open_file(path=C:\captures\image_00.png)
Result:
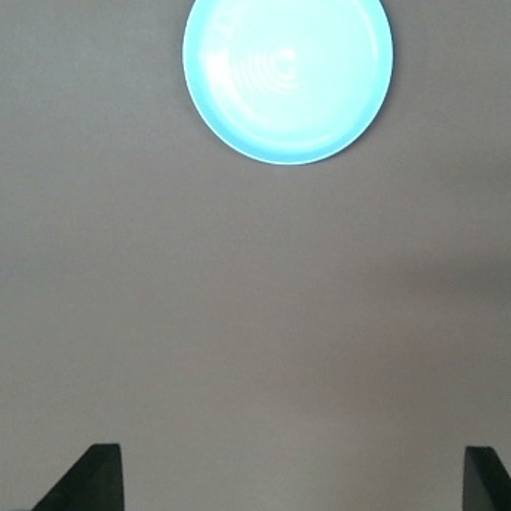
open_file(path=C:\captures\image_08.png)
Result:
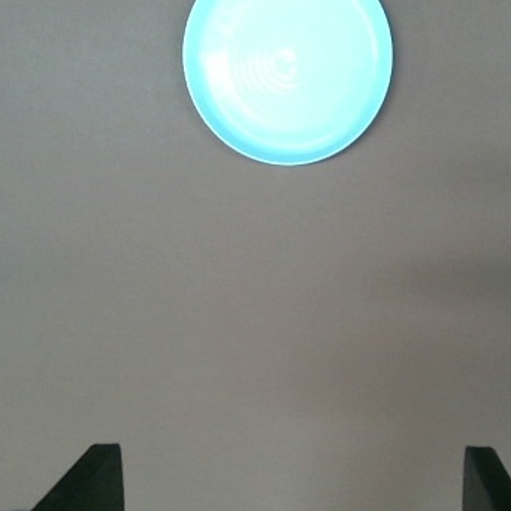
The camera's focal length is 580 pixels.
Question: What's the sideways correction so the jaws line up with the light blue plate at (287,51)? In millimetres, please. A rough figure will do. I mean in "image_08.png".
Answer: Left by 28 mm.

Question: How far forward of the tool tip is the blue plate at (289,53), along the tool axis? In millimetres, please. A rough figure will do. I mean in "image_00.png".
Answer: 377 mm.

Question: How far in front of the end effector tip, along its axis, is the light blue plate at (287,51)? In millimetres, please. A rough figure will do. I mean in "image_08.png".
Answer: 377 mm.

